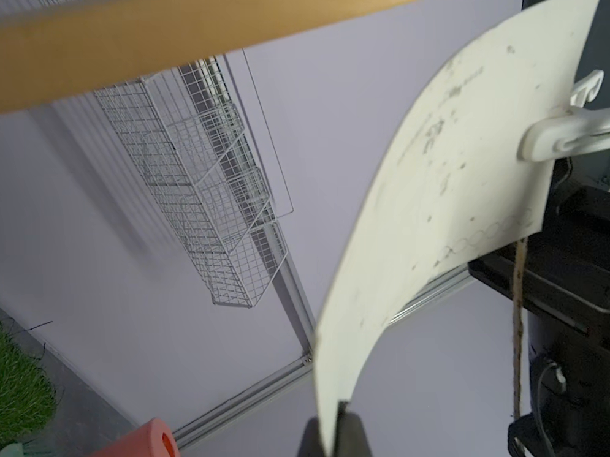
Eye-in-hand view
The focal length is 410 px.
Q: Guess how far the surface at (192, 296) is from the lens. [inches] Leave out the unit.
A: 31
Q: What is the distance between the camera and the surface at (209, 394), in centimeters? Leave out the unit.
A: 95
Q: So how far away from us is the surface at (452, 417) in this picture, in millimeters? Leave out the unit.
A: 861
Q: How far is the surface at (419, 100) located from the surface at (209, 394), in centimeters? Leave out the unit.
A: 95
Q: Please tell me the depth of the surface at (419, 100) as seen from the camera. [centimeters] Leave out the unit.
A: 10
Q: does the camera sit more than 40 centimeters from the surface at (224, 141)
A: yep
